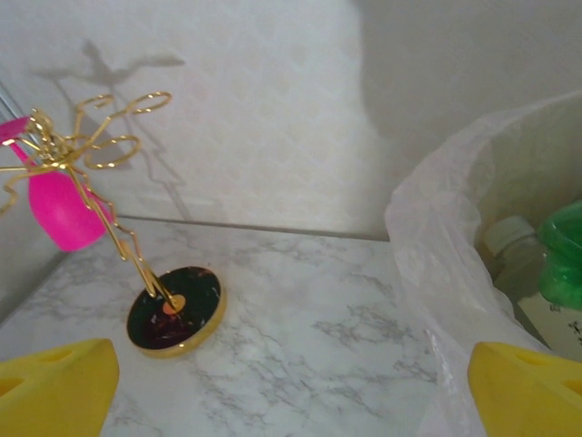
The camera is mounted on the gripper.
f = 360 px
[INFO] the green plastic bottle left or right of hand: Right
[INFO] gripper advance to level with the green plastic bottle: 7.6 centimeters
